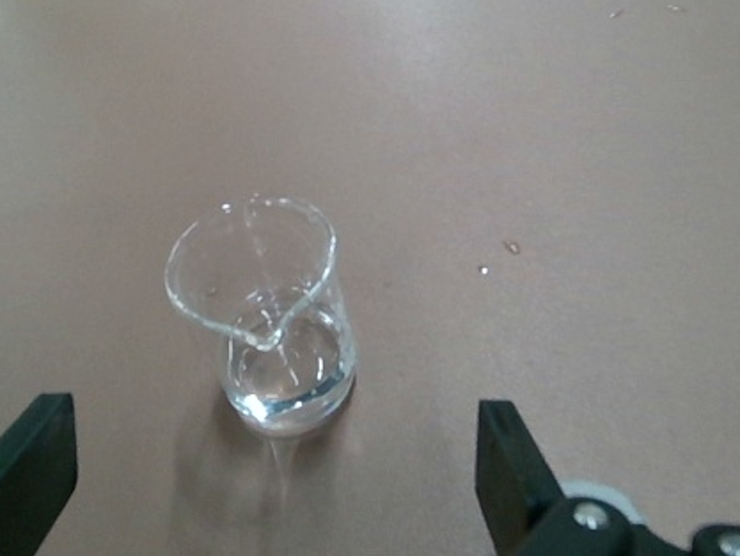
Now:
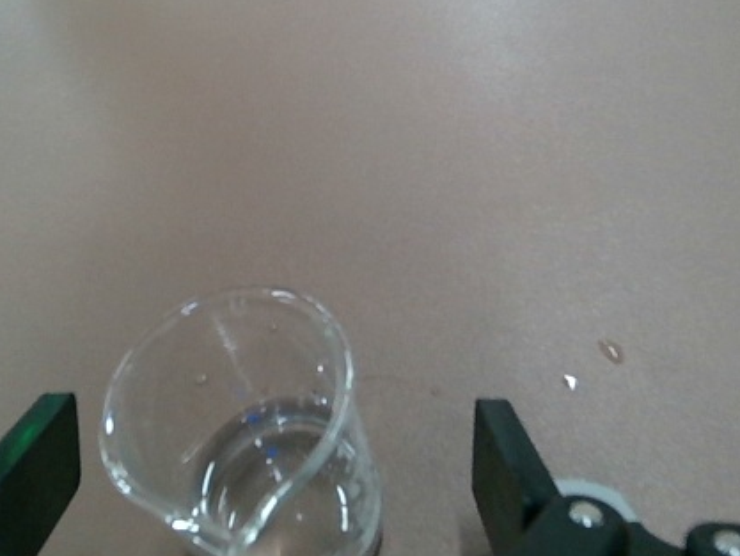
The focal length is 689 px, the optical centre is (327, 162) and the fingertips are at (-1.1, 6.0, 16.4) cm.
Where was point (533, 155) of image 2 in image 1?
[452, 117]
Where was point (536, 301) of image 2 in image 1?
[457, 217]
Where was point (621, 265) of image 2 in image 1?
[519, 190]
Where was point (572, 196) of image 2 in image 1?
[482, 144]
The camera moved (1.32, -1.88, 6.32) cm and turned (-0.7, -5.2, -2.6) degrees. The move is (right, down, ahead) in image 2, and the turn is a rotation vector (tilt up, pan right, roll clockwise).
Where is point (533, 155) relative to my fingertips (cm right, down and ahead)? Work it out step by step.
In image 1: (452, 117)
Lens distortion: small
Without the rotation = (452, 117) rotated by (0.7, 5.2, 2.6) degrees = (520, 115)
Shift in y = 115 − 155 = -40 px
Pixels from centre = 115 − 162 = -47 px
Depth = (focal length × move down − pixels from centre × move ahead) ÷ shift = (689 × (-1.88) − (-47) × 6.32) ÷ (-40) = (-1295.32 − (-297.04)) ÷ (-40) = -998.28 ÷ (-40) = 25.0 cm
Right of the camera = (x − centre x) × depth ÷ focal length = (533 − 327) × 25.0 ÷ 689 = 7.5 cm
Down from the camera = (y − centre y) × depth ÷ focal length = (155 − 162) × 25.0 ÷ 689 = -0.3 cm
Offset = (right, down, depth) − fingertips = (7.5, -0.3, 25.0) − (-1.1, 6.0, 16.4) = (8.6, -6.3, 8.6) cm
Between the fingers? no
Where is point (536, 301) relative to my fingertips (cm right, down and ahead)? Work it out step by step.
In image 1: (457, 217)
Lens distortion: small
Without the rotation = (457, 217) rotated by (0.7, 5.2, 2.6) degrees = (520, 217)
Shift in y = 217 − 301 = -84 px
Pixels from centre = 217 − 162 = 55 px
Depth = (focal length × move down − pixels from centre × move ahead) ÷ shift = (689 × (-1.88) − 55 × 6.32) ÷ (-84) = (-1295.32 − 347.6) ÷ (-84) = -1642.92 ÷ (-84) = 19.6 cm
Right of the camera = (x − centre x) × depth ÷ focal length = (536 − 327) × 19.6 ÷ 689 = 5.9 cm
Down from the camera = (y − centre y) × depth ÷ focal length = (301 − 162) × 19.6 ÷ 689 = 4.0 cm
Offset = (right, down, depth) − fingertips = (5.9, 4.0, 19.6) − (-1.1, 6.0, 16.4) = (7.0, -2.0, 3.2) cm
Between the fingers? no
